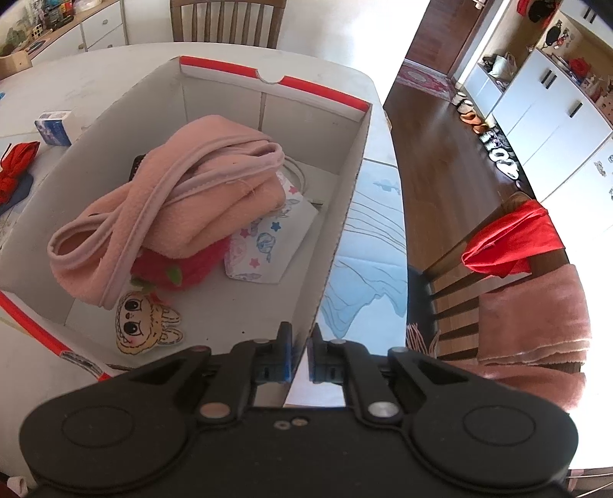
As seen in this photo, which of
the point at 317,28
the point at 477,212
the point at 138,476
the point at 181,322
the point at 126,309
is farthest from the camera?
the point at 477,212

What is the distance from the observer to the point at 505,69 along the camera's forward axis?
159.7cm

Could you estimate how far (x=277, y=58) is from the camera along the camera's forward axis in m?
0.431

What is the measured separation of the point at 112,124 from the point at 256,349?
0.766 ft

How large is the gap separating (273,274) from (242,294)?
32 millimetres

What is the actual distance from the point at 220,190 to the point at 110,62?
54.8 cm

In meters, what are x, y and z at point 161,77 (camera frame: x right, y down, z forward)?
(-0.140, -0.185, 0.218)

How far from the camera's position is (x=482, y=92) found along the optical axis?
186.4cm

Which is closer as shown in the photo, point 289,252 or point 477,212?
point 289,252

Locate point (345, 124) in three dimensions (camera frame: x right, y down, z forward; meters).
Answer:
(0.044, -0.137, 0.261)

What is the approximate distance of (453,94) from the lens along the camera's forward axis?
208.7 cm

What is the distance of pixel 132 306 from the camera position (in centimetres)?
18.4

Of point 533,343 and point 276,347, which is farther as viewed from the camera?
point 533,343

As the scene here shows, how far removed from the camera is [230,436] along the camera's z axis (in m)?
0.048

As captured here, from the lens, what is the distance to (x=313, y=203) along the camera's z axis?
0.295 m

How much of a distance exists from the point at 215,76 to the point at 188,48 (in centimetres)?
33.5

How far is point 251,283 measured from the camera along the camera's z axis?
247mm

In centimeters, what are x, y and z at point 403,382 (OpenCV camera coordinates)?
(2.9, 3.4, 7.1)

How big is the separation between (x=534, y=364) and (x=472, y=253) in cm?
24.6

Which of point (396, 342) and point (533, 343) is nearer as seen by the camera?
point (396, 342)

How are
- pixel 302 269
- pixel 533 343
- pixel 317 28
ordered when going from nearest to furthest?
1. pixel 302 269
2. pixel 533 343
3. pixel 317 28

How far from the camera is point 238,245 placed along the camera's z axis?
242 millimetres

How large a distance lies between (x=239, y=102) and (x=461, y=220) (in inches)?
57.09
